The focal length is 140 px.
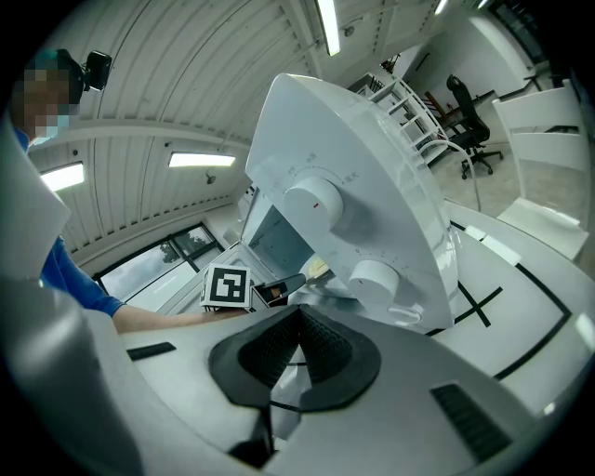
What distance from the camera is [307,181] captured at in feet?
0.259

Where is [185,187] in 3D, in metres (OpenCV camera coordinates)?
(-2.180, -0.922, 2.205)

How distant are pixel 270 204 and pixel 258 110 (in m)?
2.899

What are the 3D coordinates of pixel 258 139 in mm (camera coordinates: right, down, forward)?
(-29, -70, 90)

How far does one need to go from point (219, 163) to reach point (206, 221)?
1.762m

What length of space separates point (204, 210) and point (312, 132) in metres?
3.854

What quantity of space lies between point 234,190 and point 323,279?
429.1cm

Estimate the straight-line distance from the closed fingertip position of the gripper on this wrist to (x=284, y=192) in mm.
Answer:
88

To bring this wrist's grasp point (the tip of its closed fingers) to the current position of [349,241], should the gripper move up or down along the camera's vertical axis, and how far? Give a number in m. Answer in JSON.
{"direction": "up", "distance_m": 0.048}

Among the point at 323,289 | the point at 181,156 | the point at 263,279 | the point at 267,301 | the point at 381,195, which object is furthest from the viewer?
the point at 181,156

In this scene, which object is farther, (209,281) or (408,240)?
(209,281)

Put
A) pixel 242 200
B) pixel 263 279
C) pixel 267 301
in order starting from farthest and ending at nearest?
pixel 242 200 > pixel 263 279 > pixel 267 301

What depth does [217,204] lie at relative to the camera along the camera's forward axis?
3480 millimetres

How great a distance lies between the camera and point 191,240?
274.4 cm

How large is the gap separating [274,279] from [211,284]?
0.273 m

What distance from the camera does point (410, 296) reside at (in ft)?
0.304

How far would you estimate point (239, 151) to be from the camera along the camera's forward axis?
2.587m

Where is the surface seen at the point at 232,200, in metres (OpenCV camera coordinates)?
(-1.975, -1.048, 3.953)

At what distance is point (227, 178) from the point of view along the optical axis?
3149 millimetres

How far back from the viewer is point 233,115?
1720mm

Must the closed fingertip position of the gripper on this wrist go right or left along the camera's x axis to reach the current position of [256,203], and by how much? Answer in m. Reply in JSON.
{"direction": "left", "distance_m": 0.061}

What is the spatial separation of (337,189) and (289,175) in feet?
0.123

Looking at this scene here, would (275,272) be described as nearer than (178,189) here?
Yes

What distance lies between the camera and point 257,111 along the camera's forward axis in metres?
1.975

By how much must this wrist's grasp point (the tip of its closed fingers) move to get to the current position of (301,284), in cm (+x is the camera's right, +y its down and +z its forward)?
(1.4, 5.0, 17.3)

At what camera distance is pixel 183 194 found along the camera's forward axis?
2.316 metres
